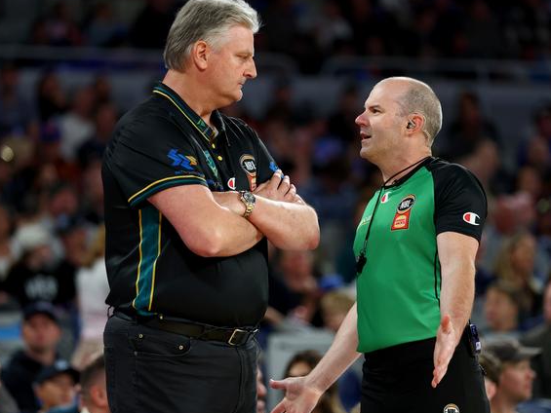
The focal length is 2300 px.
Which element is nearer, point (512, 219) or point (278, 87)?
point (512, 219)

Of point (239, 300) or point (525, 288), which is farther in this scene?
point (525, 288)

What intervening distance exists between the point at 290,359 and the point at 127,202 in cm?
729

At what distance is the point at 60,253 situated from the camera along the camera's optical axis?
68.4 feet

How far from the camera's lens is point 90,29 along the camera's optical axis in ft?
94.2

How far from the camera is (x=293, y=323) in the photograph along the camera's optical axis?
1828 centimetres

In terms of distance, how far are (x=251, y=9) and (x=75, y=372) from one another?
6918 millimetres

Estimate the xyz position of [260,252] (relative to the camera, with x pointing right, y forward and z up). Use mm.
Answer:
(-47, 7457, -150)

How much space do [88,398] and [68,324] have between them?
22.5ft

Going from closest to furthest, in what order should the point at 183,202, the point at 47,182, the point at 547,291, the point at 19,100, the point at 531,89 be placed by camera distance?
the point at 183,202
the point at 547,291
the point at 47,182
the point at 19,100
the point at 531,89

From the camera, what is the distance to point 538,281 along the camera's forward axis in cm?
2174

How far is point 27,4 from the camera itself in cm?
2838

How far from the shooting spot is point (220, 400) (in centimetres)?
703

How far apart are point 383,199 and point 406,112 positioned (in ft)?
1.06

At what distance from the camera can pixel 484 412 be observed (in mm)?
7808

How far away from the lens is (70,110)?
85.0 ft

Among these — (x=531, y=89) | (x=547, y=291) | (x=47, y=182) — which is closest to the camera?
(x=547, y=291)

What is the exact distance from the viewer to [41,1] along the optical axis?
2880cm

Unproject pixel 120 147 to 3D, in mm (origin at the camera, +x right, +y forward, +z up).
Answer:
(-484, 7187, 184)

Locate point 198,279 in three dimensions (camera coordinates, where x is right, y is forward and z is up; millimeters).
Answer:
(-235, 7034, -222)

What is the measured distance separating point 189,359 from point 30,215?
46.9 ft

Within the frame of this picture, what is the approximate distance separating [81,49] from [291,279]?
8.49m

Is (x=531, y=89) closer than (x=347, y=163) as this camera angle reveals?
No
